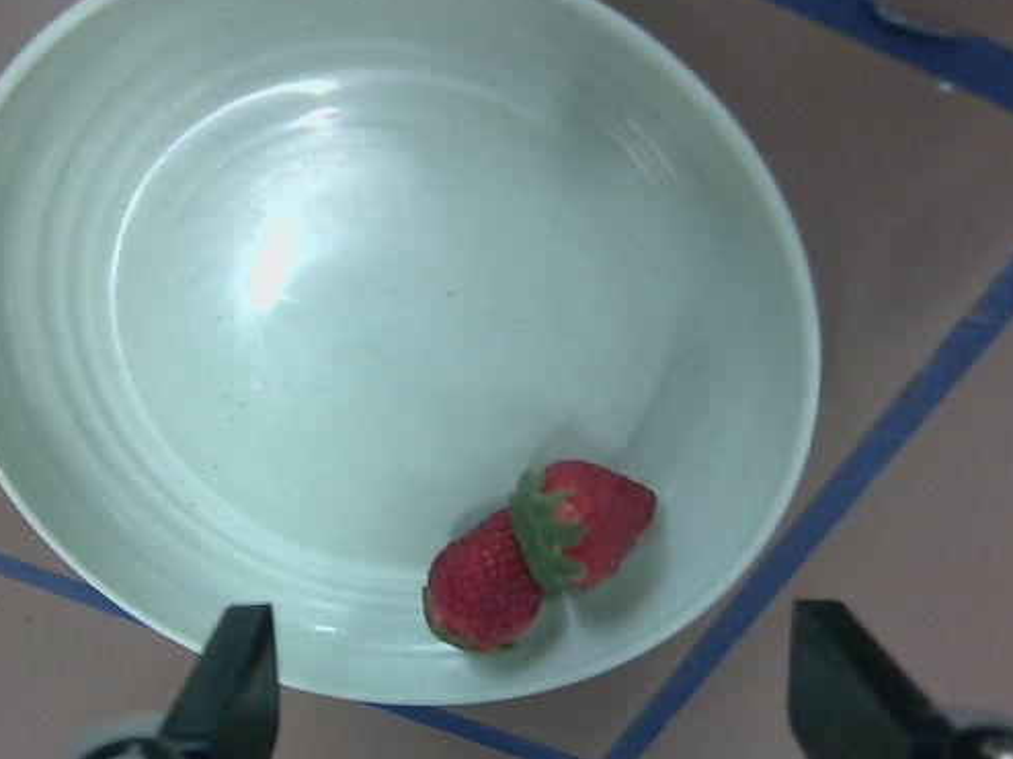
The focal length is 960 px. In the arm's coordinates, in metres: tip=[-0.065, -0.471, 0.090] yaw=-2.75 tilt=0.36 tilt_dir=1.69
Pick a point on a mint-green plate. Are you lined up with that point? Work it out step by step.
Mint-green plate: pixel (339, 228)
Spot straight below the gripper: (551, 380)
Gap right in the picture ~ -0.048 m
Gap up in the picture ~ 0.037 m
Picture right, in the arm's axes = (cos(yaw), sin(yaw)) = (cos(-2.75), sin(-2.75)) = (-0.924, -0.382)
Picture up, in the arm's axes = (-sin(yaw), cos(yaw)) = (0.382, -0.924)
Move = gap right * picture right + gap up * picture up = -0.048 * (-0.924, -0.382) + 0.037 * (0.382, -0.924) = (0.058, -0.016) m
Target = tip + move = (-0.065, -0.471) + (0.058, -0.016) = (-0.007, -0.487) m
Distance to move = sqrt(0.058**2 + (-0.016)**2) = 0.060 m
Lined up (within 0.02 m)? 0.060 >= 0.02, so no
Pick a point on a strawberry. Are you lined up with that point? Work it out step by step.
Strawberry: pixel (581, 515)
Spot straight below the gripper: (551, 380)
Gap right in the picture ~ 0.008 m
Gap up in the picture ~ -0.024 m
Picture right, in the arm's axes = (cos(yaw), sin(yaw)) = (cos(-2.75), sin(-2.75)) = (-0.924, -0.382)
Picture up, in the arm's axes = (-sin(yaw), cos(yaw)) = (0.382, -0.924)
Move = gap right * picture right + gap up * picture up = 0.008 * (-0.924, -0.382) + (-0.024) * (0.382, -0.924) = (-0.017, 0.019) m
Target = tip + move = (-0.065, -0.471) + (-0.017, 0.019) = (-0.082, -0.452) m
Distance to move = sqrt((-0.017)**2 + 0.019**2) = 0.025 m
Lined up (within 0.02 m)? 0.025 >= 0.02, so no
